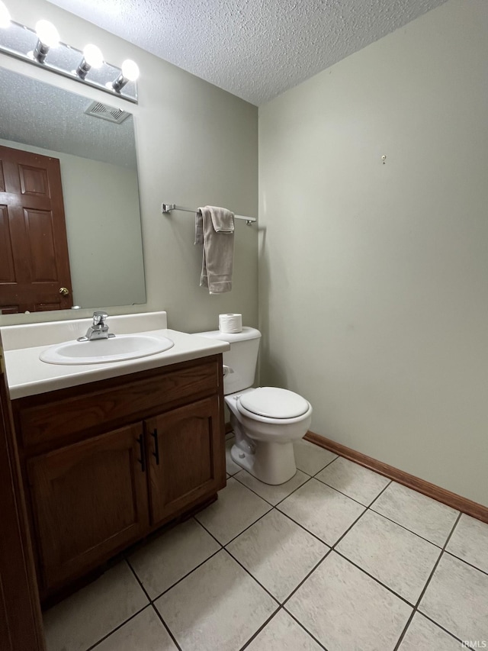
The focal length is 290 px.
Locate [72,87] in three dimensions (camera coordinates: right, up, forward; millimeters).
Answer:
(-740, 1024, 1269)

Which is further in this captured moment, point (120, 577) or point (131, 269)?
point (131, 269)

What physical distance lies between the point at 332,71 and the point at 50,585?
2.48m

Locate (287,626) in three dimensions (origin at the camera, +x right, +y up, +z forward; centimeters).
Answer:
(13, -94, 92)

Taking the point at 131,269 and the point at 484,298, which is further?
the point at 131,269

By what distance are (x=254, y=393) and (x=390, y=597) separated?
96 centimetres

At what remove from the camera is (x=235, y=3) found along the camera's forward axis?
1.20 meters

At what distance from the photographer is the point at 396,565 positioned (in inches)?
43.8

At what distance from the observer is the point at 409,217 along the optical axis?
1.39 meters

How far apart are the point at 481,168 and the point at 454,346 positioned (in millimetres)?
742

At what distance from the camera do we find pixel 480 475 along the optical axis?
1.31m

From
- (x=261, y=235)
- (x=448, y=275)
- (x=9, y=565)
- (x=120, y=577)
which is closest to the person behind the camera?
(x=9, y=565)

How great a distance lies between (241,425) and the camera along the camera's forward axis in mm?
1630

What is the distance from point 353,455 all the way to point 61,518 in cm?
148

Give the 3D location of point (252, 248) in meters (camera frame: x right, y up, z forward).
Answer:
(0.06, 0.54, 2.07)

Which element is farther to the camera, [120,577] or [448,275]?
[448,275]

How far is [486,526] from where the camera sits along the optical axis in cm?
128

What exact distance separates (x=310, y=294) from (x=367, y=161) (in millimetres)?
760

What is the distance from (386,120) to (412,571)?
192cm

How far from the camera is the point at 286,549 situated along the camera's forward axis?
1178mm

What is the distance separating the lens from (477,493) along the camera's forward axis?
4.35 ft

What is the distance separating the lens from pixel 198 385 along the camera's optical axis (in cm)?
119

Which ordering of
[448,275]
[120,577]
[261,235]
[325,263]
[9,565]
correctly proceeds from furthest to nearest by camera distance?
[261,235] → [325,263] → [448,275] → [120,577] → [9,565]
